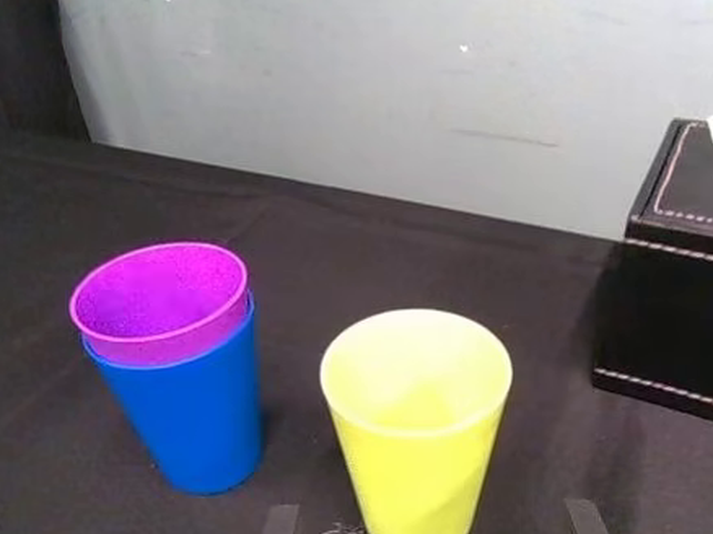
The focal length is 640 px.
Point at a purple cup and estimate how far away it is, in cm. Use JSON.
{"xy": [161, 303], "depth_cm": 27.0}
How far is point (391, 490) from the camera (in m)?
0.21
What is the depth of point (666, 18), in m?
0.57
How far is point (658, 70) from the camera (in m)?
0.59
